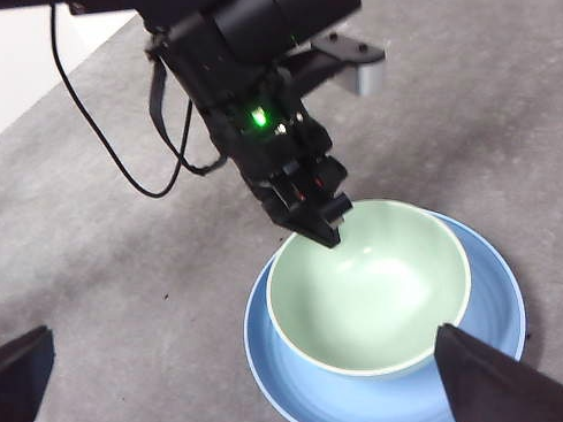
Prompt: Please estimate the fingertips' distance from the green bowl at pixel x=358, y=305. Measure in mm. A rough figure will do.
Response: 298

Prompt: Relative to the hand, does the blue plate at pixel x=400, y=413 fall on the left or right?
Response: right

Prompt: How far in front of the tool tip does the blue plate at pixel x=400, y=413 sit along the tool axis, ignoring sideways offset? Measure in mm. A rough figure will do.
Response: 176

